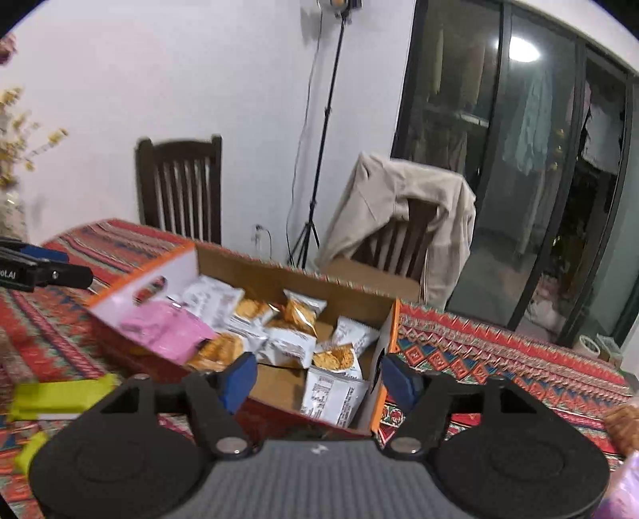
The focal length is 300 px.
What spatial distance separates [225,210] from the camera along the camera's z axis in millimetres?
1222

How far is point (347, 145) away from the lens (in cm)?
153.9

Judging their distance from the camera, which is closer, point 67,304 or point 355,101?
point 67,304

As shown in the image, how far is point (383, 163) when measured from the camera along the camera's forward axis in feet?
3.365

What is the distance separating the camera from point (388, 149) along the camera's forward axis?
1559 millimetres

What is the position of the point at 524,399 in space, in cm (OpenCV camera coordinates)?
(6.0, 3.3, 6.7)

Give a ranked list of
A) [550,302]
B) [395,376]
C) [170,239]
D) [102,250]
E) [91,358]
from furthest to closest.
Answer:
[550,302] → [170,239] → [102,250] → [91,358] → [395,376]

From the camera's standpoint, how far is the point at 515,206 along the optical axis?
1.802m

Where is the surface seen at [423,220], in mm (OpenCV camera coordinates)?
(385, -253, 1043)

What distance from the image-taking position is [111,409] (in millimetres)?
62

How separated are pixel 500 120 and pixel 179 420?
6.482 ft

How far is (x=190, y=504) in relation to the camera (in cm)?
3.8

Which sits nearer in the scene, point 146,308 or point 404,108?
point 146,308

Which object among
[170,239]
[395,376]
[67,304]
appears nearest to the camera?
[395,376]

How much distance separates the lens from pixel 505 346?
1.415 ft

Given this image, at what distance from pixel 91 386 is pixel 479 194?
1.905 m

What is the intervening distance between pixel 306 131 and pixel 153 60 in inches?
39.86

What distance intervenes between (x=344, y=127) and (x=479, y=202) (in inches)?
36.64

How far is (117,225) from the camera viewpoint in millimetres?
637

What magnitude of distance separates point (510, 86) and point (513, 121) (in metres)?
0.277

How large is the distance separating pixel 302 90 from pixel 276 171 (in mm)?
492

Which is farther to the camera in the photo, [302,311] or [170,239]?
[170,239]

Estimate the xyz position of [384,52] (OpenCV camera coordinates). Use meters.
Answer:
(0.366, -1.348, 1.270)
